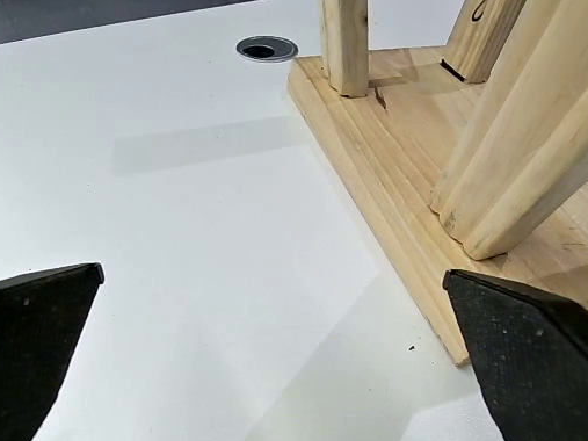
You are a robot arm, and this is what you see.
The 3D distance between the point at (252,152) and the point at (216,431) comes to 16.7 centimeters.
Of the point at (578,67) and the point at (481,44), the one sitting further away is the point at (481,44).
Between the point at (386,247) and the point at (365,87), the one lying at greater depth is the point at (365,87).
